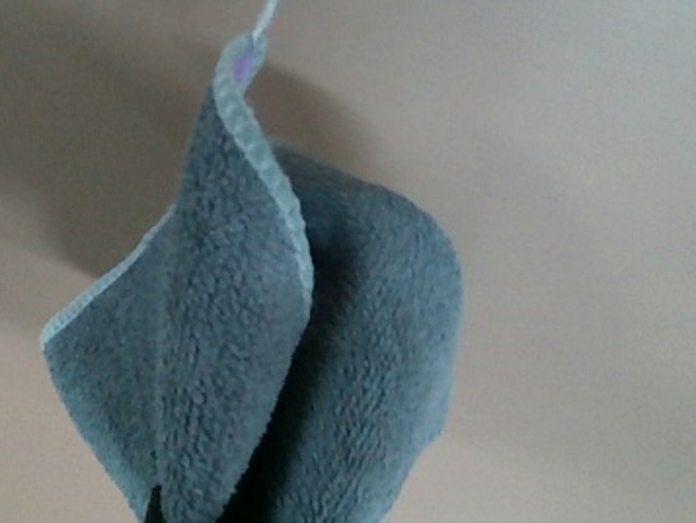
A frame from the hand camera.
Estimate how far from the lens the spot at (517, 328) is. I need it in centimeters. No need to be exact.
31
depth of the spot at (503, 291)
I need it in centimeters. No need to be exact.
30
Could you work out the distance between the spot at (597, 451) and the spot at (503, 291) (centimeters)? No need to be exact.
10
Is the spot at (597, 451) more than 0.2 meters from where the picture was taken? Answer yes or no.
Yes.
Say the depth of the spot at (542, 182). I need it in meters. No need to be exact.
0.28
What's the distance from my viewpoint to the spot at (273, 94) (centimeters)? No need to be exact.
26
